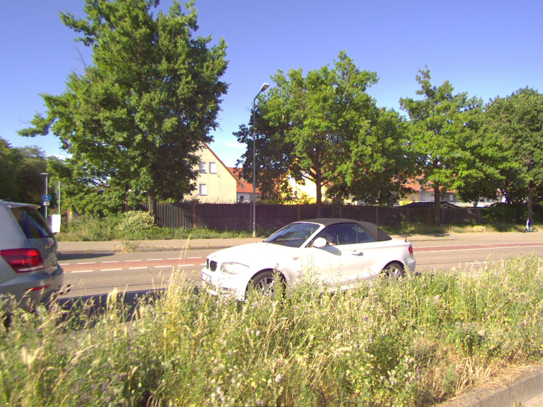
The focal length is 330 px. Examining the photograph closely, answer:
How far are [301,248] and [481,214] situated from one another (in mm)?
36604

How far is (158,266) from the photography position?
9.65 m

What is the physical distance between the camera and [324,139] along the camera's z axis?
915 inches

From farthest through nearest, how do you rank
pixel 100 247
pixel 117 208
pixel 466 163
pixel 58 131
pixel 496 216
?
pixel 496 216, pixel 466 163, pixel 117 208, pixel 58 131, pixel 100 247

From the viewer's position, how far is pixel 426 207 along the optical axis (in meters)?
31.2

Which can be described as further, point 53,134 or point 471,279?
point 53,134

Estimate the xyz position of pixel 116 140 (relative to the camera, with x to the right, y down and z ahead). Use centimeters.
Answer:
(-704, -275, 1498)

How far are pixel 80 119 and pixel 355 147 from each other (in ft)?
45.4

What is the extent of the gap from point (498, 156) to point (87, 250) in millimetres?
28651

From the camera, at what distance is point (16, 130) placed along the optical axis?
17.1 meters

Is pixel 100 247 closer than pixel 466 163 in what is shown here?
Yes

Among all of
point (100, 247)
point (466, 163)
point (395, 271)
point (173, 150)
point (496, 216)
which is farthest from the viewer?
point (496, 216)

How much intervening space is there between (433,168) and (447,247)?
457 inches

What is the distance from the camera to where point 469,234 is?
990 inches

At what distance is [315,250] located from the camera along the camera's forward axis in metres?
5.60

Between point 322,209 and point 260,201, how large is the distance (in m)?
5.13

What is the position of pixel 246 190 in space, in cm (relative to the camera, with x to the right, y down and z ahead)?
(-602, -299, 7923)

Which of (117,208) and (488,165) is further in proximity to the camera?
(488,165)

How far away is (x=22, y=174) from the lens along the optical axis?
44132 millimetres

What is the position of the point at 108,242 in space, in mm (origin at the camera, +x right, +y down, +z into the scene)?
(-7645, 1760, 15475)

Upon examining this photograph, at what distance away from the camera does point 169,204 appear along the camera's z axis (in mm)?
20632

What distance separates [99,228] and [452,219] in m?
30.6

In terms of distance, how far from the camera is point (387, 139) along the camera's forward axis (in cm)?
2076
